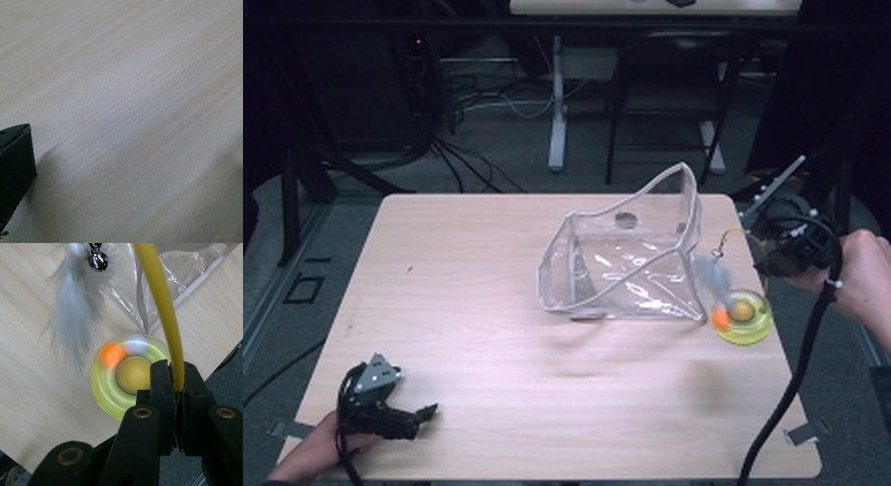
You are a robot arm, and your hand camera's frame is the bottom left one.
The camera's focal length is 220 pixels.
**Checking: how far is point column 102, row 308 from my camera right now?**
33.8 cm

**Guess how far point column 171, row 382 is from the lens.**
8.8 cm

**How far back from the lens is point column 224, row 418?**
6.4 cm

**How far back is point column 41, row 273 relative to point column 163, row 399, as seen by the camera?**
25.1 cm

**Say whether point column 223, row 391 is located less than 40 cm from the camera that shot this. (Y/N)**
N

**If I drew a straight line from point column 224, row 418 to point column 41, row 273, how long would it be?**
33.5 cm

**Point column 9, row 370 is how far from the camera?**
32.7 cm

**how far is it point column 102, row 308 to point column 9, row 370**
15.6 cm

